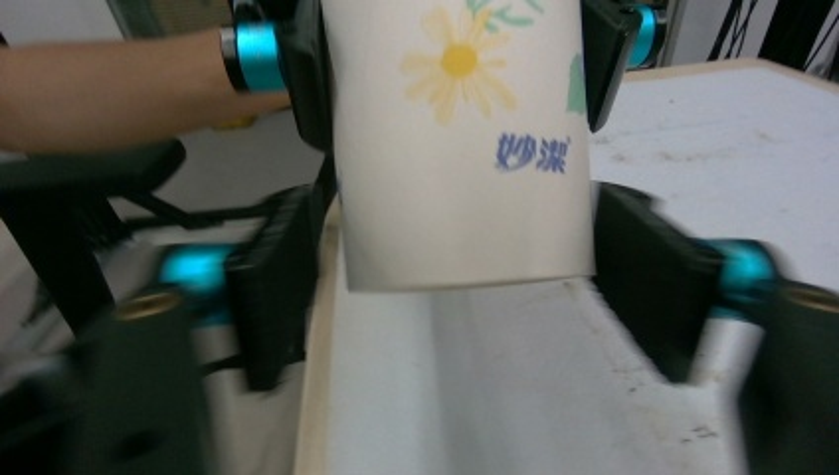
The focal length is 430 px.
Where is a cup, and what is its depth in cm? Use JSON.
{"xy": [462, 129], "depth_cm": 7.7}
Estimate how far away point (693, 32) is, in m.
1.771
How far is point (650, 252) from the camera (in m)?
0.083
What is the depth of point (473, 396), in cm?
20.4
